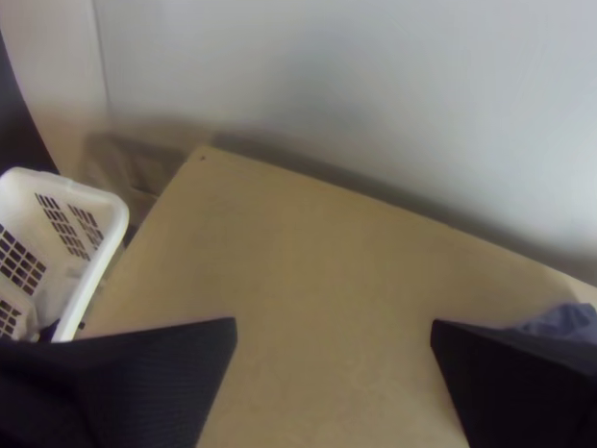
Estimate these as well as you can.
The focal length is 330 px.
- What's the camera's distance to the surface at 230,237 in cm? Roughly is fine.
- 43 cm.
- Point to a white basket, then give the depth in cm. Not visible? Then just say 'skip'.
- 100,204, 42 cm
- Determine the distance from the surface at 120,184 to the surface at 451,111. (Unit: cm) Roughly is fine.
- 97 cm.
